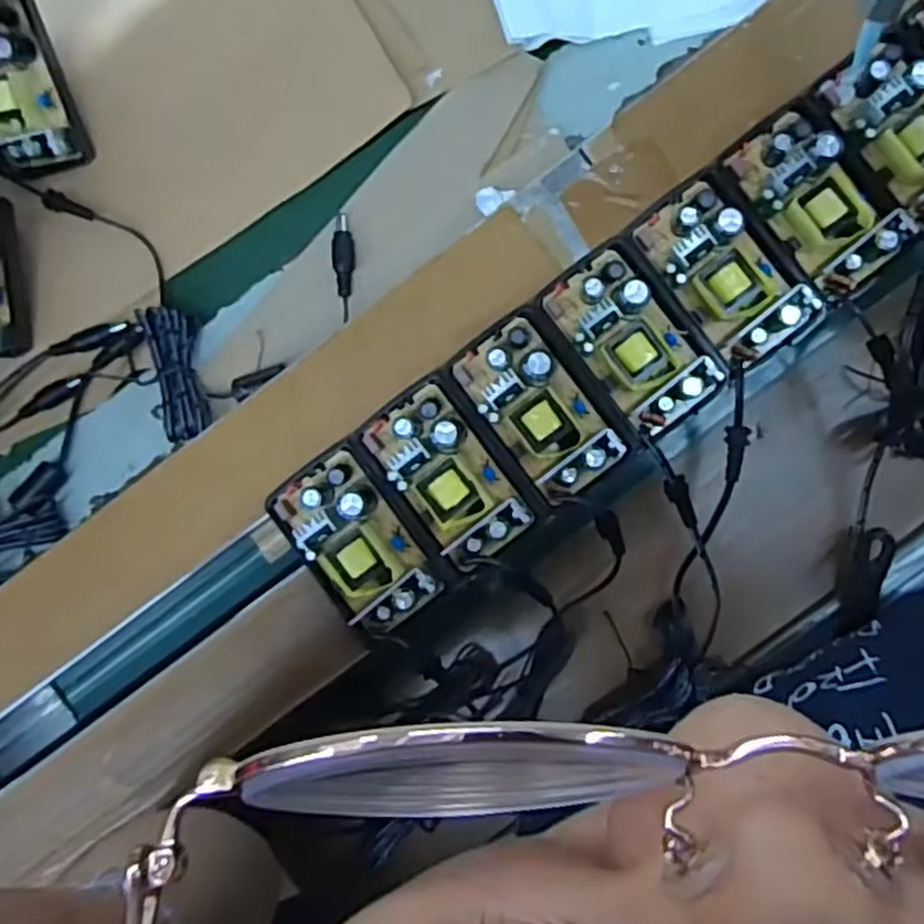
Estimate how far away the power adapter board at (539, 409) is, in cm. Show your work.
Opposite edges: (480, 339), (591, 485)
Actual size ≈ 7.7 cm
Apparent size = √((591 - 480)² + (485 - 339)²) = 183 px
Focal length ≈ 760 px
Depth = focal length · actual size / apparent size = 760 · 7.7 / 183 = 32.0 cm
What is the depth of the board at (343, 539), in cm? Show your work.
Opposite edges: (299, 473), (408, 619)
Actual size ≈ 7.7 cm
Apparent size = √((408 - 299)² + (619 - 473)²) = 182 px
Depth = focal length · actual size / apparent size = 760 · 7.7 / 182 = 32.2 cm
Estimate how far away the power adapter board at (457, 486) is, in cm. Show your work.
Opposite edges: (393, 403), (499, 552)
Actual size ≈ 7.7 cm
Apparent size = √((499 - 393)² + (552 - 403)²) = 183 px
Depth = focal length · actual size / apparent size = 760 · 7.7 / 183 = 32.0 cm
